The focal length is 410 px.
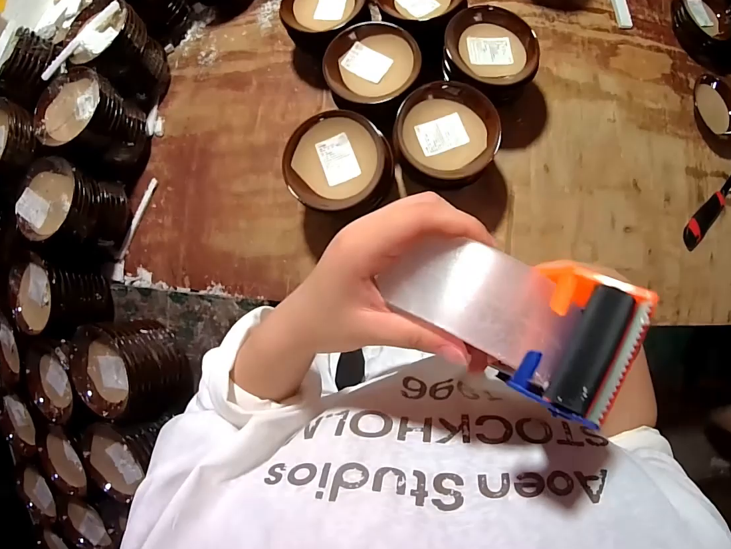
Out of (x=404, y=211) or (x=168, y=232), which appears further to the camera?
(x=168, y=232)

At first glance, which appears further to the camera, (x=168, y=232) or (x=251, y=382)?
(x=168, y=232)

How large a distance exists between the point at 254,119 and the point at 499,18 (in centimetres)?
45.7

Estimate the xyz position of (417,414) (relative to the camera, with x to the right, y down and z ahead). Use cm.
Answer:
(3.4, 9.4, 26.2)

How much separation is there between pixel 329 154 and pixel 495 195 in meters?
0.276

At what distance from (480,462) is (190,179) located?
69.1 cm

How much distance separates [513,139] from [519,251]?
7.39 inches

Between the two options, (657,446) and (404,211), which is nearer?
(404,211)

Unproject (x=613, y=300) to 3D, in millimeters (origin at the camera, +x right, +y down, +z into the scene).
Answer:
(99, 12, 143)

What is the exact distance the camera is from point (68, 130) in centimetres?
49.9

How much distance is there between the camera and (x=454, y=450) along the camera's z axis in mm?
229

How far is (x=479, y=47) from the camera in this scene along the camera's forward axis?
544mm

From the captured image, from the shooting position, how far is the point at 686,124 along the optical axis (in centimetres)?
58.1

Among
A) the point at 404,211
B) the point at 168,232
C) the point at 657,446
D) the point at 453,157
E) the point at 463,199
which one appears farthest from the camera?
the point at 168,232

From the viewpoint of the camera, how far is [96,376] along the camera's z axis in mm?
534

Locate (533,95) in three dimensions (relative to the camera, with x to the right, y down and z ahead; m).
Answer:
(0.292, -0.308, 0.619)

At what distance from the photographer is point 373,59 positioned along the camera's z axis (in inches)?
22.30

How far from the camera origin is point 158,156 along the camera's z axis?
0.714 metres

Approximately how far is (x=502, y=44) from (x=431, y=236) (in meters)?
0.516

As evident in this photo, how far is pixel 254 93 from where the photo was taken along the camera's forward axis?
0.695m

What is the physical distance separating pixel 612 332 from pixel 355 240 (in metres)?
0.124

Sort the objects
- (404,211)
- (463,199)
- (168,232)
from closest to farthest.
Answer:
(404,211), (463,199), (168,232)

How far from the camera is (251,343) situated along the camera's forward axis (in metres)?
0.263
